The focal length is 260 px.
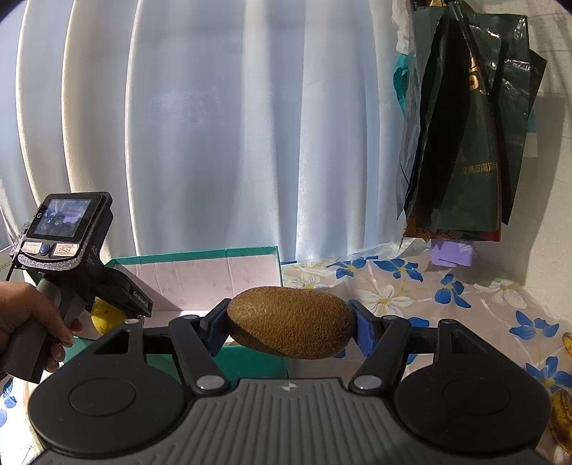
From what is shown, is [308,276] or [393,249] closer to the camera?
[308,276]

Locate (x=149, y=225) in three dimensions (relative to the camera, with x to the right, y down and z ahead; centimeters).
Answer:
(-27.8, -3.0, 47.9)

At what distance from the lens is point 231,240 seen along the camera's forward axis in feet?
1.798

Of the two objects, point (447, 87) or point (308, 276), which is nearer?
point (447, 87)

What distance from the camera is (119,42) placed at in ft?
1.065

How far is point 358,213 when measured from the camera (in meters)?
0.553

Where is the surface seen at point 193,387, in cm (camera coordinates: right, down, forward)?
(-2.3, 3.5, 5.4)

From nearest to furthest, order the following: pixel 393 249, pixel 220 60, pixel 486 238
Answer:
pixel 486 238 < pixel 220 60 < pixel 393 249

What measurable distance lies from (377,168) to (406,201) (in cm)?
19.5

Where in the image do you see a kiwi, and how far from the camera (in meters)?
(290,322), 0.108 meters

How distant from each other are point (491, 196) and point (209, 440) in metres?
0.359

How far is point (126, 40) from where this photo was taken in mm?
328

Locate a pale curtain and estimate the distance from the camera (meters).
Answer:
[222, 125], 0.455 meters

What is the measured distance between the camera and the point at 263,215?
0.538m

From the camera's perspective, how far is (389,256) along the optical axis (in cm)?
57.0

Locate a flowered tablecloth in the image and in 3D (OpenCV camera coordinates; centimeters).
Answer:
[447, 293], at (27.4, 9.2, 39.8)

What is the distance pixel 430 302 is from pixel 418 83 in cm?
34.1

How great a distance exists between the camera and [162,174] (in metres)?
0.453

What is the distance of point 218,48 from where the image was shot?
15.40 inches

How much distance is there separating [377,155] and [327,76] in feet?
0.620
